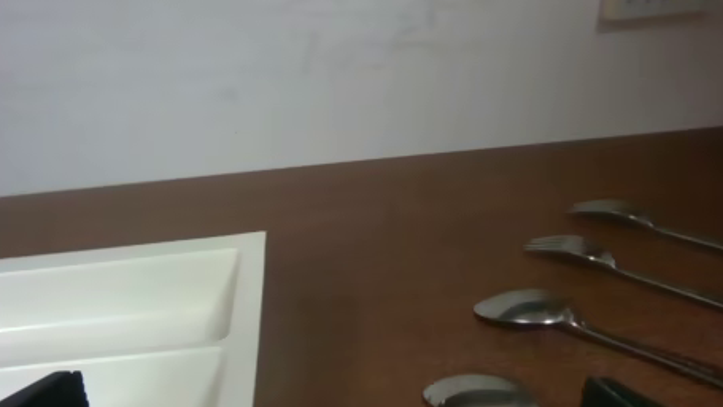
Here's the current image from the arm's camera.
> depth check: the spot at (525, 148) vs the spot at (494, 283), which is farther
The spot at (525, 148).
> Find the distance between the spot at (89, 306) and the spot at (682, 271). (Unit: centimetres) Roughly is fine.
Roughly 46 centimetres.
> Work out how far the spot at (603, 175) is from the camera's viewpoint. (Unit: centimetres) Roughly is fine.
Roughly 57 centimetres.
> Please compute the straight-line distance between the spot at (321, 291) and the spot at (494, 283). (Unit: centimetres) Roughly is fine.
Roughly 14 centimetres.
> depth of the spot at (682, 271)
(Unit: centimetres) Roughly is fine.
Roughly 42 centimetres.
